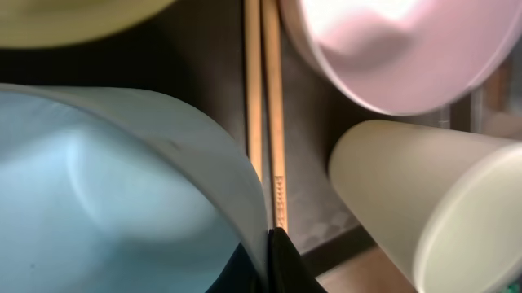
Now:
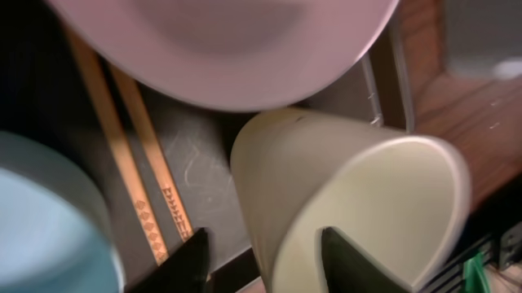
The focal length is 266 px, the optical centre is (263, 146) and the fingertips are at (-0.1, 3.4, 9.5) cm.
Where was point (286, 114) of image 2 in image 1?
[395, 123]
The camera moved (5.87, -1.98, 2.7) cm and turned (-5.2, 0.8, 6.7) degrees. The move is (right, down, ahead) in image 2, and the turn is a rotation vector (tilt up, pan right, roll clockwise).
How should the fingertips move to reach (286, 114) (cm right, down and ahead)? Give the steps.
Match in image 1: (395, 123)
Lens distortion: small
Corrected for the turn = (395, 123) rotated by (5.2, -0.8, -6.7) degrees = (387, 83)
Parallax in x = 387 - 286 = 101 px
Pixels from centre = 387 - 263 = 124 px
Depth = (focal length · move right - pixels from centre · move ahead) / parallax = (266 · 5.87 - 124 · 2.7) / 101 = (1561.42 - 334.8) / 101 = 1226.62 / 101 = 12.1 cm
Right of the camera = (x - centre x) · depth / focal length = (286 - 263) · 12.1 / 266 = 1.0 cm
Down from the camera = (y - centre y) · depth / focal length = (114 - 146) · 12.1 / 266 = -1.5 cm
Offset = (right, down, depth) - fingertips = (1.0, -1.5, 12.1) - (-0.1, 3.4, 9.5) = (1.1, -4.9, 2.6) cm
Is that point where the fingertips would close? no
